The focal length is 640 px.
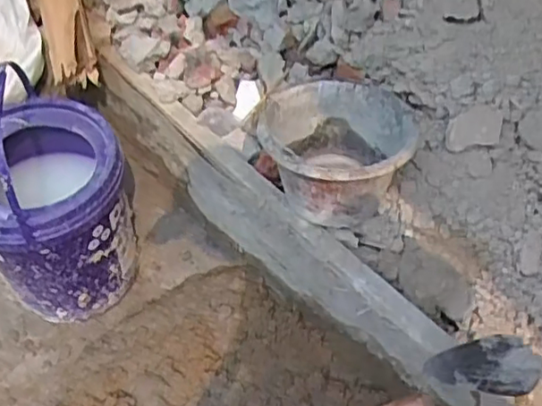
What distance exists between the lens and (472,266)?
1.104m

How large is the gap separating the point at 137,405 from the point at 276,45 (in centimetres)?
72.5

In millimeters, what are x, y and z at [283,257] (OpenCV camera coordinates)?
(24, 100, 1173)

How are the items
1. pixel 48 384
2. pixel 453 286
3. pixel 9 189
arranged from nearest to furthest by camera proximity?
pixel 9 189, pixel 453 286, pixel 48 384

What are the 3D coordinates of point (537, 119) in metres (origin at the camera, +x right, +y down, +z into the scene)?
(0.474, -0.149, 1.148)

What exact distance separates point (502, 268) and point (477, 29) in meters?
0.415

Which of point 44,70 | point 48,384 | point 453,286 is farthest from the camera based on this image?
point 44,70

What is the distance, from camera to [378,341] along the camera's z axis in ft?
3.450

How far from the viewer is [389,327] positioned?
1001 mm

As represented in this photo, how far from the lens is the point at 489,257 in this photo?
1.112m

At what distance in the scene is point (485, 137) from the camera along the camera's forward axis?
3.690ft

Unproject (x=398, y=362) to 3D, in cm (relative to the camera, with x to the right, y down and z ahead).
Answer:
(20.7, 25.9, 104.8)

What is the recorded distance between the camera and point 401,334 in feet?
3.256

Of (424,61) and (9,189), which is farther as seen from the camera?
(424,61)

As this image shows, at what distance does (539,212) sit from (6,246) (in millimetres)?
907

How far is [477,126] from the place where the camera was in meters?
1.120

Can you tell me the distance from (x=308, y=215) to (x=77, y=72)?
0.549 metres

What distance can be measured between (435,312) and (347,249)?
0.605 ft

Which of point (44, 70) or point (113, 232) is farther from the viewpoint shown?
point (44, 70)

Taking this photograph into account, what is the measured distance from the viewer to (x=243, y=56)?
1.263 m

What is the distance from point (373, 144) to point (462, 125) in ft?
0.508

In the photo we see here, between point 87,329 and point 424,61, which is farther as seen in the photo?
point 87,329

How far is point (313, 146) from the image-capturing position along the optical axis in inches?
45.63
